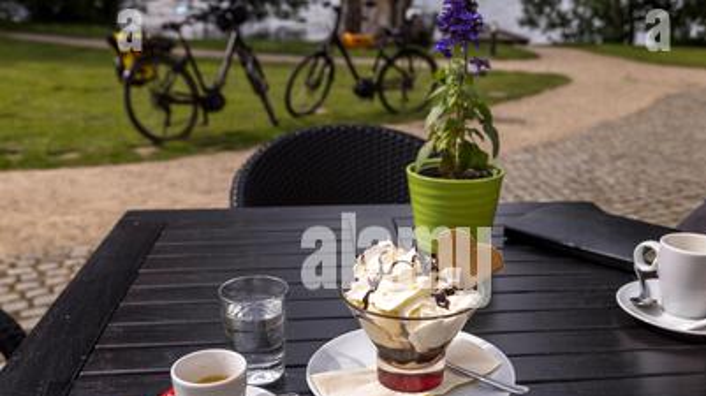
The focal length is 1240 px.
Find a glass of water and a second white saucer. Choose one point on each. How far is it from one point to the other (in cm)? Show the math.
Glass of water: pixel (256, 324), depth ~ 120.0 cm
Second white saucer: pixel (678, 322), depth ~ 128.9 cm
Gap in the image plane ~ 42.8 cm
Depth gap = 128.9 - 120.0 = 8.9 cm
Straight-line distance = sqrt(gap in the image plane**2 + depth gap**2) = sqrt(42.8**2 + 8.9**2) = 43.7 cm
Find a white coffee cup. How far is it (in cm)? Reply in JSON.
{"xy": [687, 271], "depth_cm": 127.2}
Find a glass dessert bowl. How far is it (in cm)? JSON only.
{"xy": [409, 314], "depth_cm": 107.8}
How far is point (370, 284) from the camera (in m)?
1.112
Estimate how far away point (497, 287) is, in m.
1.431
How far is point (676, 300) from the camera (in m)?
1.295
